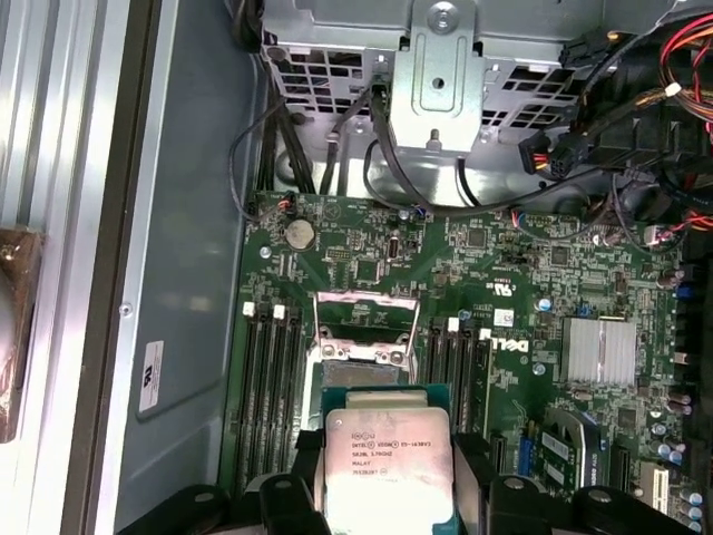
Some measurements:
[INFO] 3D dist pixel column 242, row 284 to the green board located at column 501, row 256 (cm): 18.2
[INFO] lens-to-green board located at column 501, row 256 distance (cm): 30.6
[INFO] distant one of pixel column 451, row 350, pixel column 605, row 127: pixel column 451, row 350
[INFO] range to pixel column 9, row 270 (cm): 32.6
[INFO] pixel column 16, row 185 camera depth (cm): 34.0
